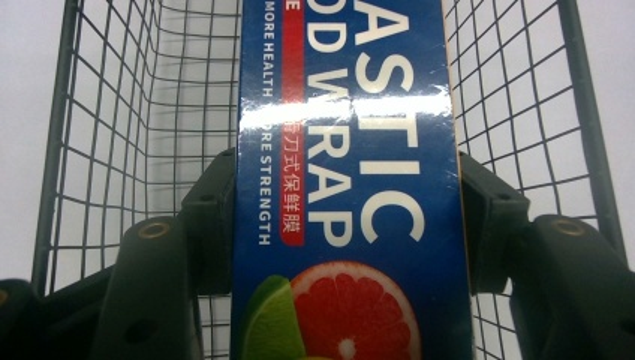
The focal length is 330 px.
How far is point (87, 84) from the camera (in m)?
0.16
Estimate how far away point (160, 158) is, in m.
0.16
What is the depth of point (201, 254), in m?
0.06
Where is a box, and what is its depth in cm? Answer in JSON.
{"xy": [351, 291], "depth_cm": 6.0}
